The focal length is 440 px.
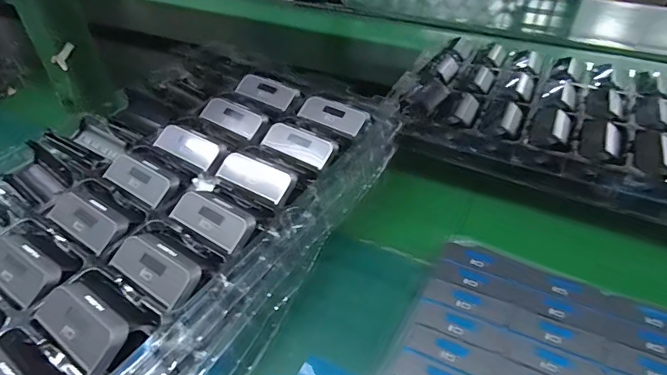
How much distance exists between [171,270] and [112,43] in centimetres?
66.6

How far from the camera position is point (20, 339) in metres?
0.307

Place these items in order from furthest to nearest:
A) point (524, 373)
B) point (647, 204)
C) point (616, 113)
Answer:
point (616, 113), point (647, 204), point (524, 373)

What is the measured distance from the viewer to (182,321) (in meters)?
0.317

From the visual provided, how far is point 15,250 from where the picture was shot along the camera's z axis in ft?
1.110

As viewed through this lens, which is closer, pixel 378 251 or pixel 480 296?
pixel 480 296

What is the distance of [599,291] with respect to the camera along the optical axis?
404mm

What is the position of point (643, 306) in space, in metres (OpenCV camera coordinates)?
(0.277, 0.106, 0.395)

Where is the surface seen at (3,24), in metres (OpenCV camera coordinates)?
(-0.546, -0.270, 0.730)

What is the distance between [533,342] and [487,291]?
5.6 centimetres

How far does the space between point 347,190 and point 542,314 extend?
0.205 metres

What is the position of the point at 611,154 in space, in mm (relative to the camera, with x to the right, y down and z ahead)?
(325, -38, 515)

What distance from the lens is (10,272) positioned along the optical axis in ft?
1.086

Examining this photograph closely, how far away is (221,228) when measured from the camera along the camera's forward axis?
1.154ft

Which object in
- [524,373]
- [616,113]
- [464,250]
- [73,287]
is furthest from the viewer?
[616,113]

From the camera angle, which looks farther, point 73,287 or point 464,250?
point 464,250

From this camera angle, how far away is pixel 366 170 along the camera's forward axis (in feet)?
1.463

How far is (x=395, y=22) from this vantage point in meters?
1.049

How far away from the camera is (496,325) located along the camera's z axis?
381 millimetres

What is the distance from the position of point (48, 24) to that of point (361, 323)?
422mm

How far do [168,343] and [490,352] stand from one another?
25.2 centimetres

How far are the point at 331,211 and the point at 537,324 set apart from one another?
0.670 ft
